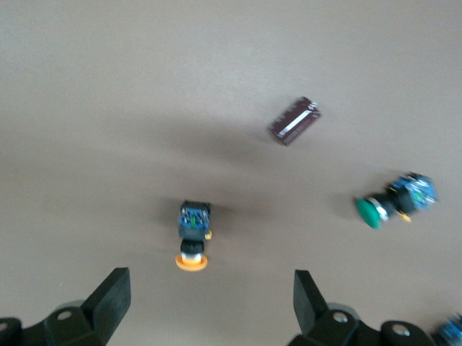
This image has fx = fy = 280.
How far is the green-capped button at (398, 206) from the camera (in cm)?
32.1
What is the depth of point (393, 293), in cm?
37.2
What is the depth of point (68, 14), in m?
0.304
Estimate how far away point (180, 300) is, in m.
0.386
